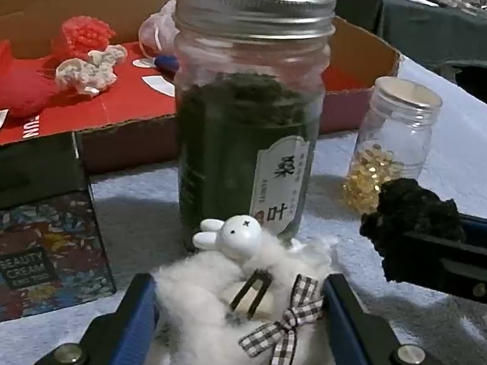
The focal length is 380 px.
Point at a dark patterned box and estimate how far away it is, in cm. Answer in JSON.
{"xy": [11, 227], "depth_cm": 11.3}
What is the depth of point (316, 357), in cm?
10.6
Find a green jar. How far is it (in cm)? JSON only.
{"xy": [253, 40], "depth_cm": 10.5}
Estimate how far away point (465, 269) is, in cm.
10.5
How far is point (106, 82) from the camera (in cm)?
29.2
